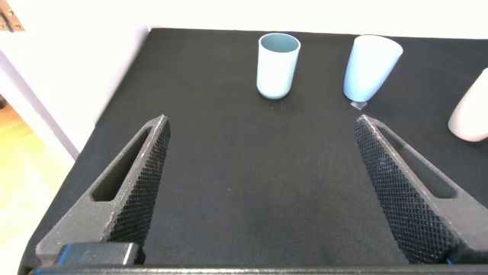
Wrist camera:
[request] How long would a straight line from the beige cup near column 471, row 114 to the blue cup near column 372, row 68 be, in centimeters? Number only.
[reply] 16.6
[request] Find the true width of the blue cup near column 372, row 68. In centimeters, please. Number only.
[reply] 7.3
[request] How far back from the lens is the blue cup near column 372, row 68, in centimeters? Number only.
[reply] 40.9
[request] What's the minimum gripper opening that fits around the green cup near column 277, row 65, in centimeters? Number only.
[reply] 6.6
[request] Please, the length of the green cup near column 277, row 65, in centimeters? Number only.
[reply] 11.7
[request] What's the depth to the beige cup near column 471, row 114, in centimeters? Number only.
[reply] 38.4
